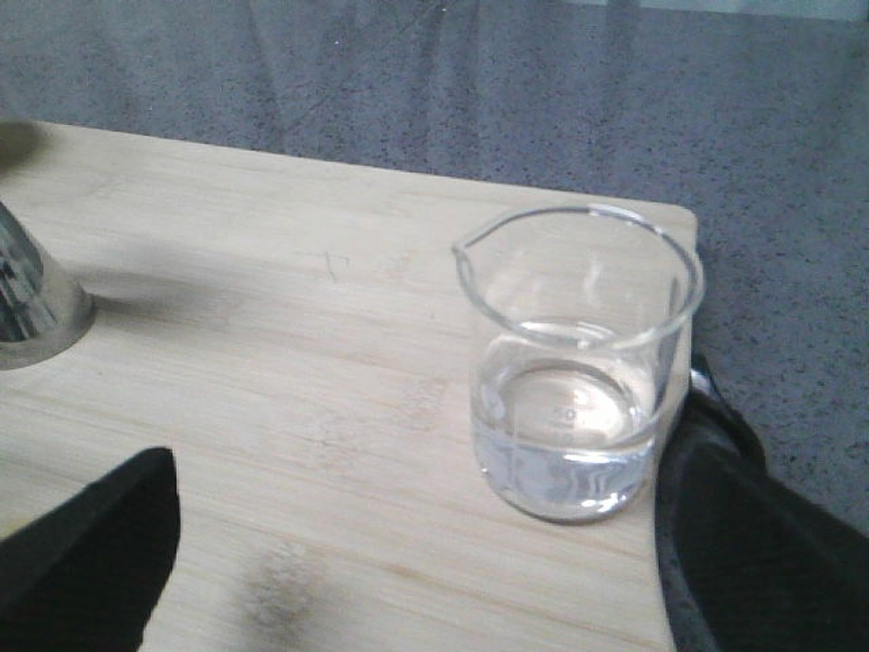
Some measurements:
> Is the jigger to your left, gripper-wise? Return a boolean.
true
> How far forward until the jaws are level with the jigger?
To be level with the jigger, the gripper must still advance 9.8 cm.
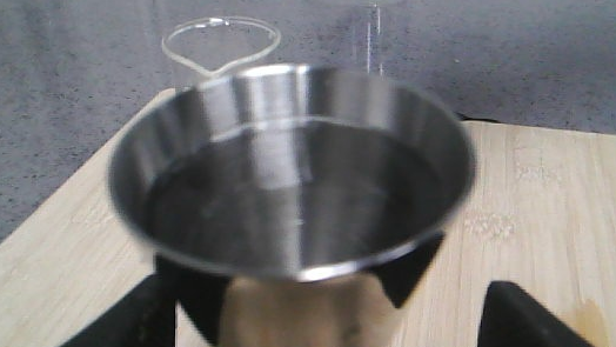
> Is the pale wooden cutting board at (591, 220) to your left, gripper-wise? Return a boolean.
false
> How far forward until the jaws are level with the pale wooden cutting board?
To be level with the pale wooden cutting board, the gripper must still advance 11.4 cm.
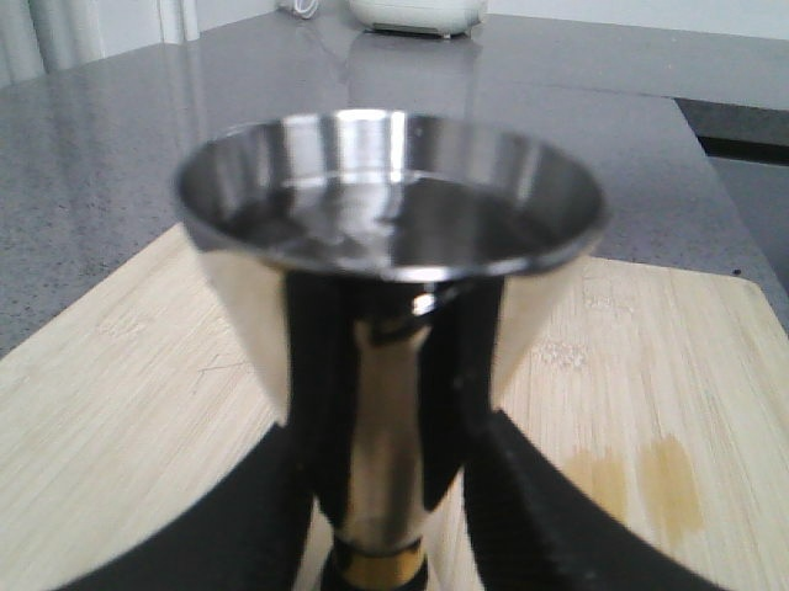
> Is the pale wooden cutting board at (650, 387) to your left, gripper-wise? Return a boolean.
false
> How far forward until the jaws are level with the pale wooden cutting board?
To be level with the pale wooden cutting board, the gripper must still advance 8.7 cm.
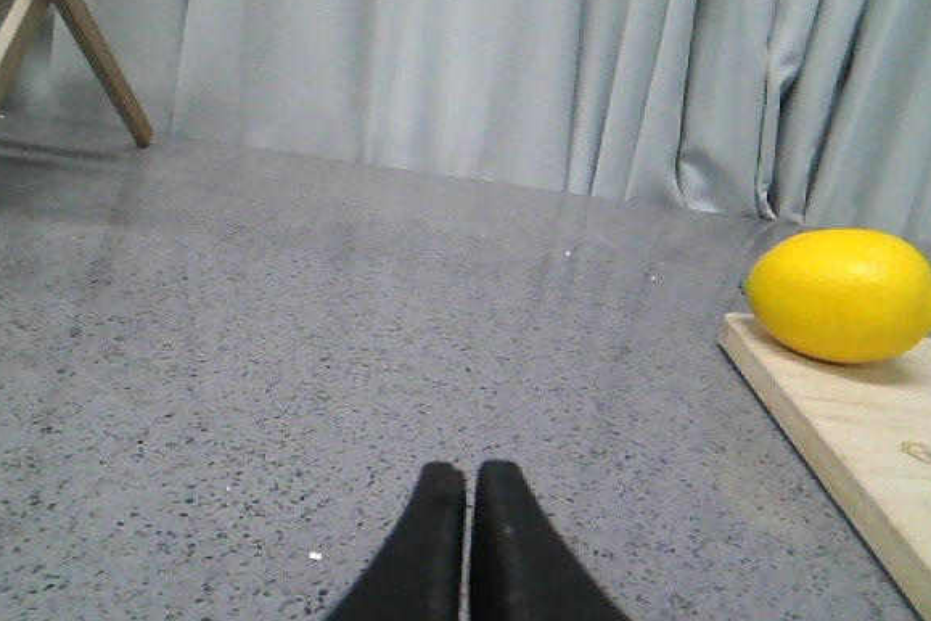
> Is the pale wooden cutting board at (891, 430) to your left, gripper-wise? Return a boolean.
false
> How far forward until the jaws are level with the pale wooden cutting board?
To be level with the pale wooden cutting board, the gripper must still advance 19.6 cm.
